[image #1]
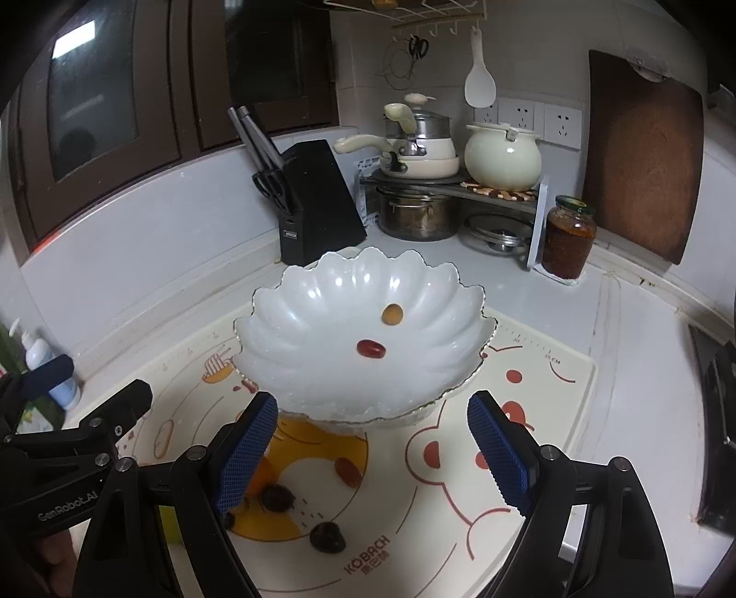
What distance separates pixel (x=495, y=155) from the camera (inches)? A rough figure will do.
Roughly 17 inches.
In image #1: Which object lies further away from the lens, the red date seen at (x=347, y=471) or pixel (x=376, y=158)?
Pixel (x=376, y=158).
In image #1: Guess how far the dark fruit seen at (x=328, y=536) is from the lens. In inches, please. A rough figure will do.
Roughly 7 inches.
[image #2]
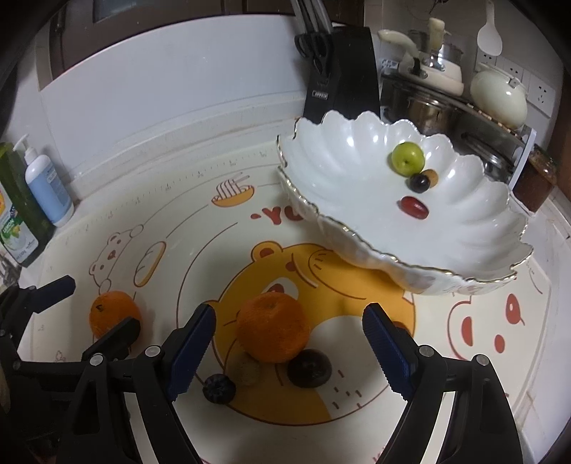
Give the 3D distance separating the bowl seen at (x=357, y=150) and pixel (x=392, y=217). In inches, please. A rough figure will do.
Roughly 5 inches.
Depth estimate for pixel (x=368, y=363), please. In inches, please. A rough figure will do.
Roughly 5 inches.
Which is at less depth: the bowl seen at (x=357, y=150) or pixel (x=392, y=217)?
Pixel (x=392, y=217).
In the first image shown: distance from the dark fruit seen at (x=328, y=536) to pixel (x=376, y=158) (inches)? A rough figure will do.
Roughly 27 inches.
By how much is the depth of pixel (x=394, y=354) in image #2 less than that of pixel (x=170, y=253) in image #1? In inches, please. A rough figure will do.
13 inches.
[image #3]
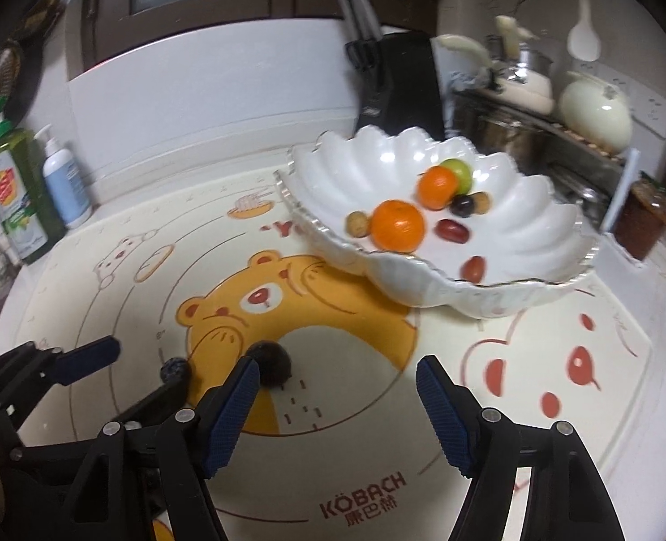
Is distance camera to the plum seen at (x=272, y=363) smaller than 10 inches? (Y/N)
Y.
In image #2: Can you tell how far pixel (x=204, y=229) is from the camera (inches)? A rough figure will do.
Roughly 8 inches.
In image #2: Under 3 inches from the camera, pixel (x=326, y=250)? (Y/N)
N.
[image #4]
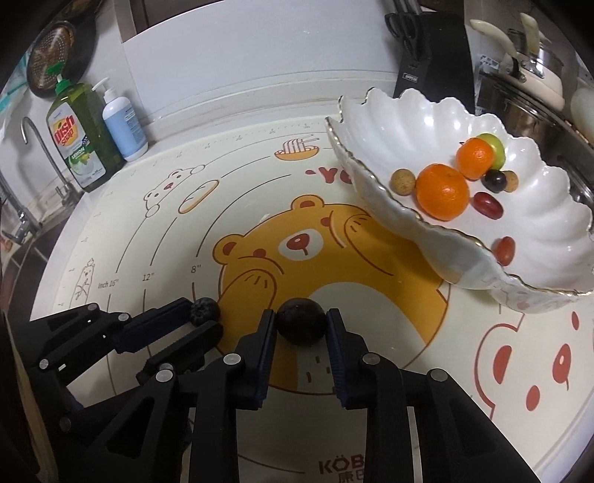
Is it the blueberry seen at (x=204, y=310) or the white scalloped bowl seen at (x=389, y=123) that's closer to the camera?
The blueberry.
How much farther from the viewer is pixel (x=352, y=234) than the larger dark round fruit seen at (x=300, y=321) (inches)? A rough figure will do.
Roughly 2 inches.
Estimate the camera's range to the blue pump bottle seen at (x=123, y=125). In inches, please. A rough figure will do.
Roughly 11 inches.
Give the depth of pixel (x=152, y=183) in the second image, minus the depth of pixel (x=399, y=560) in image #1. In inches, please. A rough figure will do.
5 inches.
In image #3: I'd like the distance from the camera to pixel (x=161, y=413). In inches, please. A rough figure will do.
Roughly 4 inches.
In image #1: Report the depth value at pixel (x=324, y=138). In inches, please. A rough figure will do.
Roughly 21 inches.
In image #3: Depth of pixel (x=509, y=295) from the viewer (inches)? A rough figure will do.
Roughly 5 inches.
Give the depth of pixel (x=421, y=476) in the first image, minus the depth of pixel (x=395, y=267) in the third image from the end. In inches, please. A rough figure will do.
4 inches.
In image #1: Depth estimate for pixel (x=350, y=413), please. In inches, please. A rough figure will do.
Roughly 11 inches.
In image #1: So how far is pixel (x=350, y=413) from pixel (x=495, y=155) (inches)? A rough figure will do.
Roughly 19 inches.
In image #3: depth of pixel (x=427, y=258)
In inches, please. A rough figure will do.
Roughly 9 inches.
